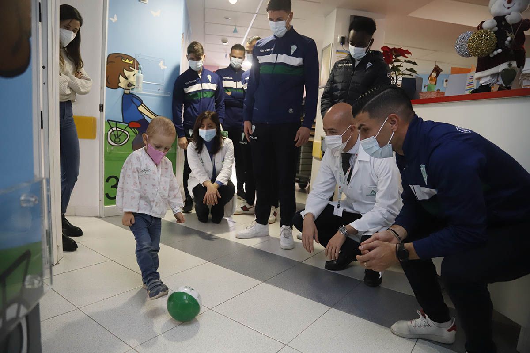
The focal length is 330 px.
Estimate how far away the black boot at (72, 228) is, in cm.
239.8
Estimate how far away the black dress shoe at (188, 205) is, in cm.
339.8
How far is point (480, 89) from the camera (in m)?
2.098
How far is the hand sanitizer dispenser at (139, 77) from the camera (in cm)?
313.1
